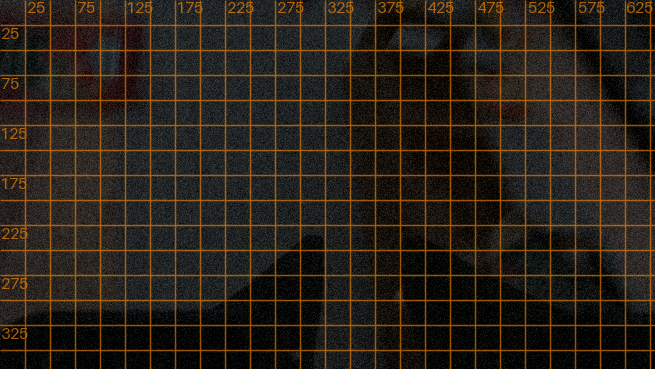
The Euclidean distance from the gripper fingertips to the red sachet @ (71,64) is 0.198 m.
